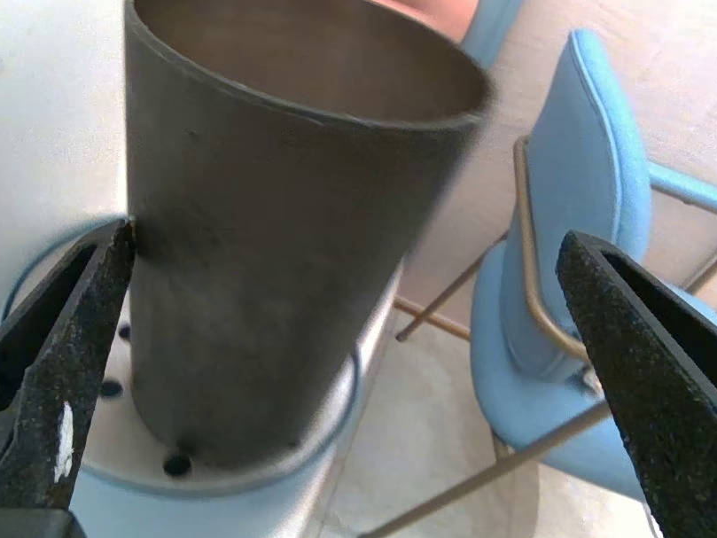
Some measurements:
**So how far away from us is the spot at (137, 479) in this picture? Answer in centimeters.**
Approximately 16.6 centimeters

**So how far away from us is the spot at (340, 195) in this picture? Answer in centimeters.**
Approximately 11.0 centimeters

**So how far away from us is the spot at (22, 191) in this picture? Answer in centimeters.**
Approximately 17.8 centimeters

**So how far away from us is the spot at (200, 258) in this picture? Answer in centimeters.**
Approximately 12.5 centimeters

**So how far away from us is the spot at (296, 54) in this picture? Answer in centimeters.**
Approximately 16.2 centimeters

